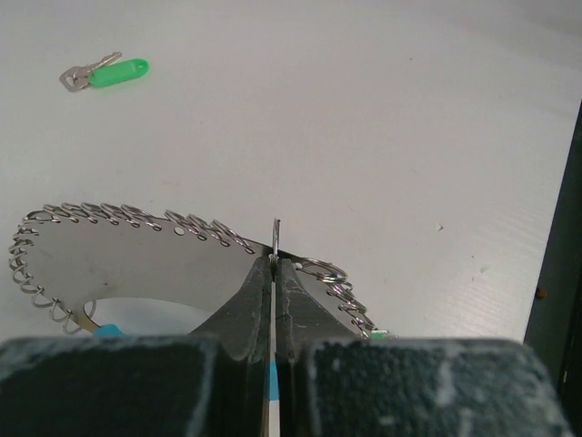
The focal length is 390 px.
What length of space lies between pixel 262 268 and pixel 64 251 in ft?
0.333

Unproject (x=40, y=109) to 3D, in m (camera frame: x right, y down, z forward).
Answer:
(-0.197, -0.085, 0.300)

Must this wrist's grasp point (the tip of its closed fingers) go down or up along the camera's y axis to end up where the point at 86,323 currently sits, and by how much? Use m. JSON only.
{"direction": "down", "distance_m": 0.044}

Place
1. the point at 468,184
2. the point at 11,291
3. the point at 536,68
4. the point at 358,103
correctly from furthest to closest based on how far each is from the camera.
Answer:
the point at 536,68 > the point at 358,103 > the point at 468,184 > the point at 11,291

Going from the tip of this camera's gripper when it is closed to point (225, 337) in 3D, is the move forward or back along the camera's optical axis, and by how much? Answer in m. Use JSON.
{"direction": "back", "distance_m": 0.073}

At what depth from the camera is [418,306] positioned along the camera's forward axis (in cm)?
24.9

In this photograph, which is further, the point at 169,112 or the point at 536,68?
the point at 536,68

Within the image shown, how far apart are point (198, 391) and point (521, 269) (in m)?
0.282

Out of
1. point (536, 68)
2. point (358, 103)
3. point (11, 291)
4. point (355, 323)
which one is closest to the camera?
point (355, 323)

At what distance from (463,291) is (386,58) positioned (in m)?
0.201

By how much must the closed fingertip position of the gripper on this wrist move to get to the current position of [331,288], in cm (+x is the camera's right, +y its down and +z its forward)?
(2.3, 0.9, 0.8)

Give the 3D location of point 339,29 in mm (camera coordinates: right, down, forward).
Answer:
(42, -166, 346)

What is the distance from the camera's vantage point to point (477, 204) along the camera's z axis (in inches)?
11.06

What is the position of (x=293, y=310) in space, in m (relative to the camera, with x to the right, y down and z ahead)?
(0.000, 0.022, 0.092)

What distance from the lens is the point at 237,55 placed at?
1.080 feet

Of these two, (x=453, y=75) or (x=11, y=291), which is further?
(x=453, y=75)

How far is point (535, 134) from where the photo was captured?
30.8 centimetres

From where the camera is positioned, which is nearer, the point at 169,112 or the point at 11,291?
the point at 11,291

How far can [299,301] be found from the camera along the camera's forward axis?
0.098 metres

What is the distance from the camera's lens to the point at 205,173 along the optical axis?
0.926 feet

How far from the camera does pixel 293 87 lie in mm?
317

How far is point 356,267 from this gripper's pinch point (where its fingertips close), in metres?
0.120

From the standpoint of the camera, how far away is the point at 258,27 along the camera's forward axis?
343mm

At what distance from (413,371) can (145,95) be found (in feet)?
1.062

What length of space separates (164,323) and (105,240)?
0.093 metres

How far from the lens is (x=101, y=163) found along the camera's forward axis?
28.2cm

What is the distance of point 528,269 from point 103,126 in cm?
32.1
